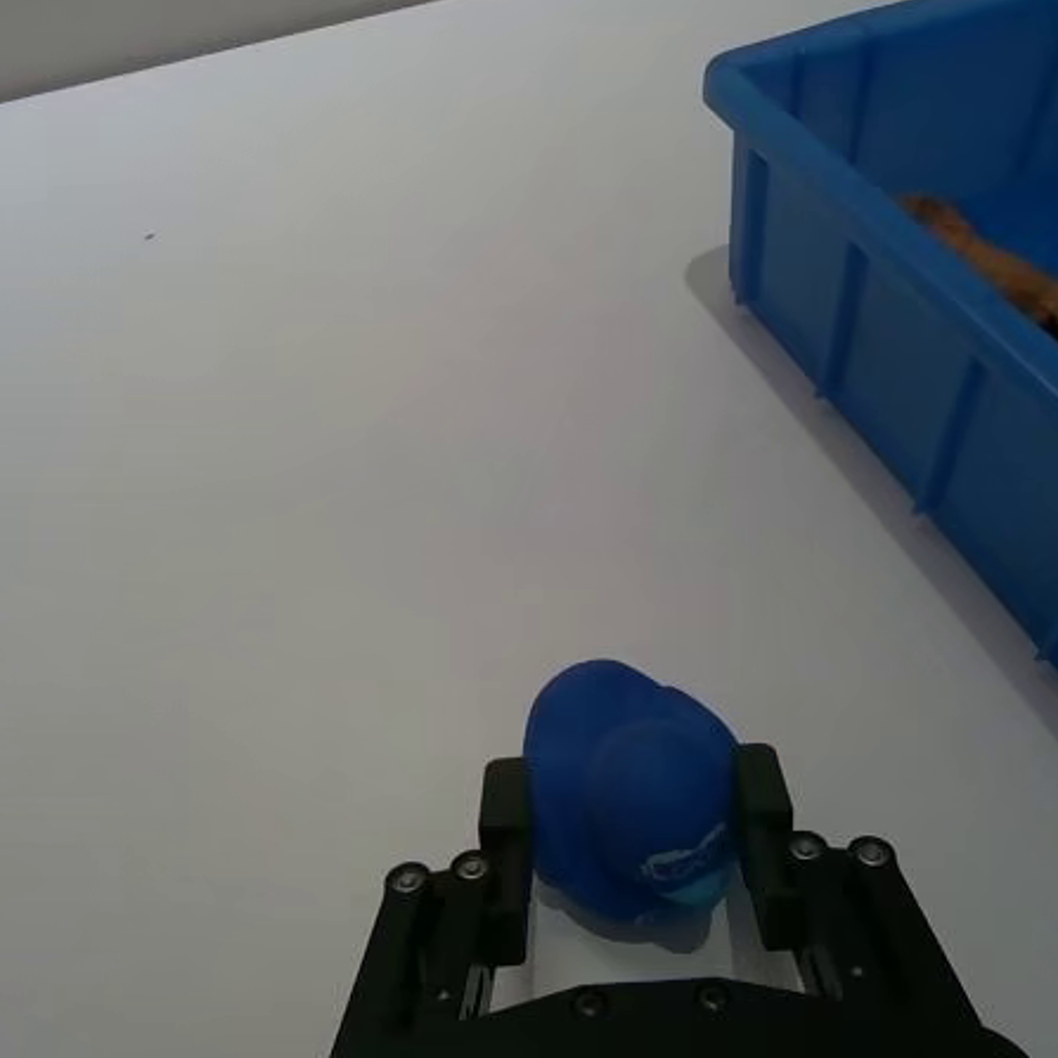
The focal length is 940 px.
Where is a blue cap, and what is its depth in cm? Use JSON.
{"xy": [630, 796], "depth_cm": 14.8}
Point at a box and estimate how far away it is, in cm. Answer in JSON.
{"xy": [933, 429], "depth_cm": 21.6}
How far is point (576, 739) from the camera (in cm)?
17.2
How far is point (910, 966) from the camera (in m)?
0.130
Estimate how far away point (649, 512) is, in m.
0.240
